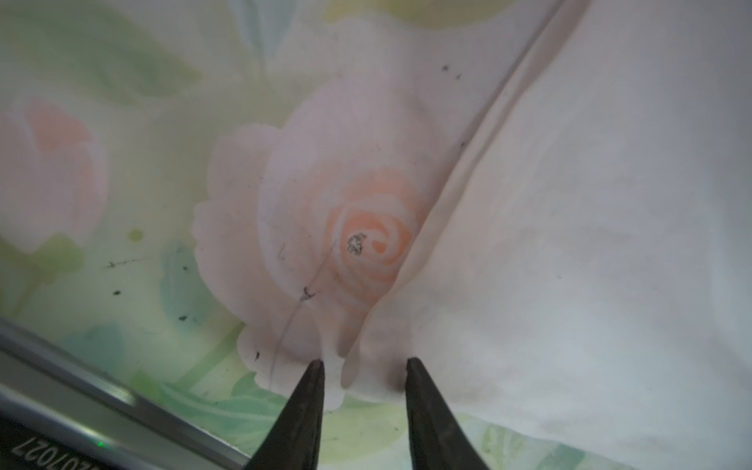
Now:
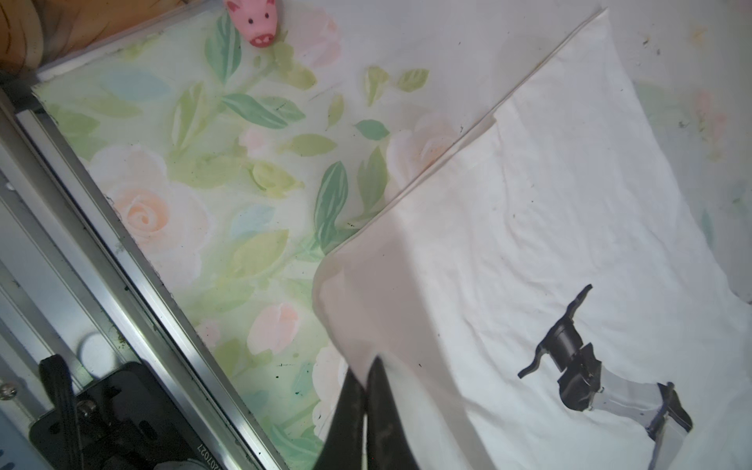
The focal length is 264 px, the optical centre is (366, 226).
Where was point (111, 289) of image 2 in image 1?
out of view
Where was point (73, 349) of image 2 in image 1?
out of view
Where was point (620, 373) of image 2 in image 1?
out of view
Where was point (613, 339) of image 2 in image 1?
out of view
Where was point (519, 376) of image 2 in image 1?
out of view
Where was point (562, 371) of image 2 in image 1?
out of view
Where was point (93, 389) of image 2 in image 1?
out of view
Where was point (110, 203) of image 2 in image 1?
out of view
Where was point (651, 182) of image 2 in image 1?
out of view
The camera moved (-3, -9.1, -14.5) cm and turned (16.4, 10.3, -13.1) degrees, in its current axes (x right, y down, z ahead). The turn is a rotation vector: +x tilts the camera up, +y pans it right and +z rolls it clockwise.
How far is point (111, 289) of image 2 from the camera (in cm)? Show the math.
Match in image 1: out of view, so can't triangulate
Depth by eye ≈ 18.2 cm
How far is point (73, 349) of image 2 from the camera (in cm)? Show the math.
Match in image 1: out of view, so can't triangulate
Depth by eye ≈ 17.7 cm
